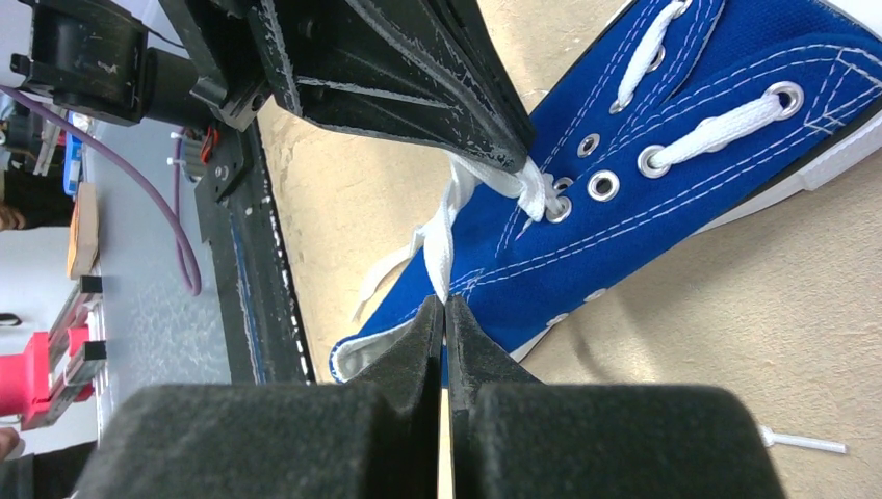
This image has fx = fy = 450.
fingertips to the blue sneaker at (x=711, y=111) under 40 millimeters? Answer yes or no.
no
